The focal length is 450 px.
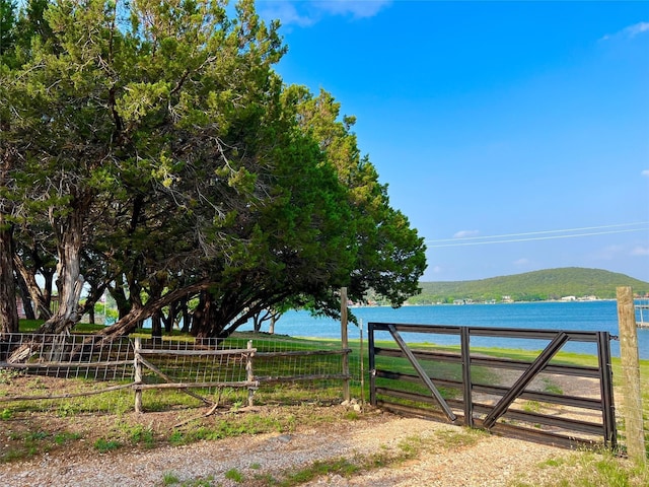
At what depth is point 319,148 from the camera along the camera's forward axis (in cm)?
1798

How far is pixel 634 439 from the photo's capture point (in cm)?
549

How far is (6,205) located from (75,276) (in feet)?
7.01

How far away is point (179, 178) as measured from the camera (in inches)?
388

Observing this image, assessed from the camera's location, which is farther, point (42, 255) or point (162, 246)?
point (42, 255)

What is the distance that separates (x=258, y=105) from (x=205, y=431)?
7.32 meters

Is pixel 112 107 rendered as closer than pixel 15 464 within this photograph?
No

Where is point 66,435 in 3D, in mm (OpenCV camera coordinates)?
(-3630, 2703, 6387)

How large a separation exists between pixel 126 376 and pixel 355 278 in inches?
390

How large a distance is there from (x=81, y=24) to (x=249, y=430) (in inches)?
315

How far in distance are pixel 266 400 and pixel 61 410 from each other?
3.52 metres

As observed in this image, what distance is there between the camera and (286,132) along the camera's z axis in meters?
12.7

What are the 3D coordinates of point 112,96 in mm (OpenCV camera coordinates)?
(-4313, -2975, 9219)

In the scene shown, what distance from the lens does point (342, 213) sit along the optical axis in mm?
14953

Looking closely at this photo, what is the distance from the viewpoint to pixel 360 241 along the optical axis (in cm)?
1770

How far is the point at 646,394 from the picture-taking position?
10992 millimetres

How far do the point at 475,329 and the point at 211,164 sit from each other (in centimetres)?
693

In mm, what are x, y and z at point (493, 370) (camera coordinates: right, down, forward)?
(6315, 4760, 16984)

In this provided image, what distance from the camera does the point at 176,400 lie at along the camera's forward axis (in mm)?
8625

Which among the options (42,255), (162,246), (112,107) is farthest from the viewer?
(42,255)

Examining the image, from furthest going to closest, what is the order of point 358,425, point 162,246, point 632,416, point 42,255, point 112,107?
1. point 42,255
2. point 162,246
3. point 112,107
4. point 358,425
5. point 632,416

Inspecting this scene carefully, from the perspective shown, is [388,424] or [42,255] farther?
[42,255]

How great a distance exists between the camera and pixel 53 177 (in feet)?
31.1
